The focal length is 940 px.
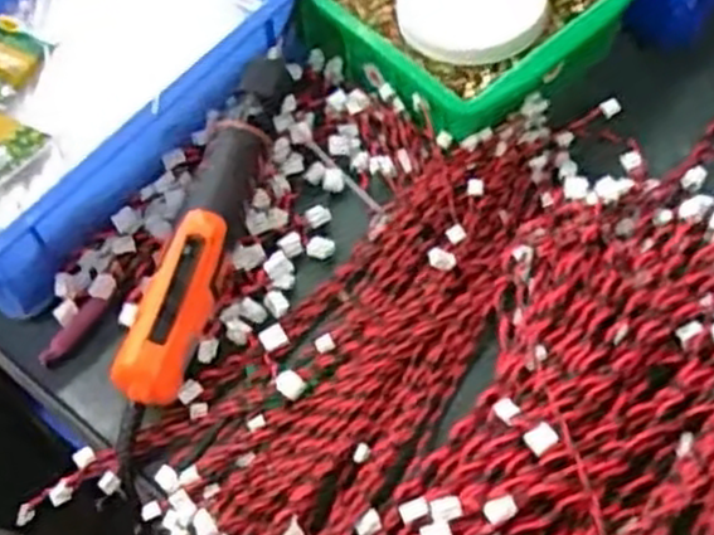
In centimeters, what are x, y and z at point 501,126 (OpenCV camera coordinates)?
(9.6, -9.3, 62.2)

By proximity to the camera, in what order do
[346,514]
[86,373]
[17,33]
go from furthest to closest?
[17,33] → [86,373] → [346,514]

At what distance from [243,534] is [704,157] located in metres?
0.385

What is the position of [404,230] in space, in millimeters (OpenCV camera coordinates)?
(31, -24, 605)

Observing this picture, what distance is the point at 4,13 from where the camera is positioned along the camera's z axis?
67.1 cm

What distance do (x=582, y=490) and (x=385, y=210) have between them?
0.706 feet

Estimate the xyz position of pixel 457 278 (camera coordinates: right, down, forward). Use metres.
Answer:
(0.062, 0.007, 0.584)

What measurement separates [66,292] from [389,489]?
23.6 cm

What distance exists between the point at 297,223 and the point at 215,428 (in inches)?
5.80

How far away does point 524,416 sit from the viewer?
1.718 ft

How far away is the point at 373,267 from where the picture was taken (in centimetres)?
59.9

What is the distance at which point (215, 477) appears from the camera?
1.740 ft

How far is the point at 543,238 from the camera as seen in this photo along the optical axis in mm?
589

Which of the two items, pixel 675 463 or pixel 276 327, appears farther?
pixel 276 327

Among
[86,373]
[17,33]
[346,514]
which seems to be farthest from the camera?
[17,33]

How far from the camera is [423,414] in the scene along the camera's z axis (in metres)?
0.548

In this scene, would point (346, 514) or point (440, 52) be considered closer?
point (346, 514)

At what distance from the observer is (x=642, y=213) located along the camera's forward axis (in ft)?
1.979

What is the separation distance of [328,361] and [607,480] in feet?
0.557

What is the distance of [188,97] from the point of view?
23.73 inches

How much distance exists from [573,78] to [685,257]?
0.544ft

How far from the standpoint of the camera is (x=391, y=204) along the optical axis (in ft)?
2.016
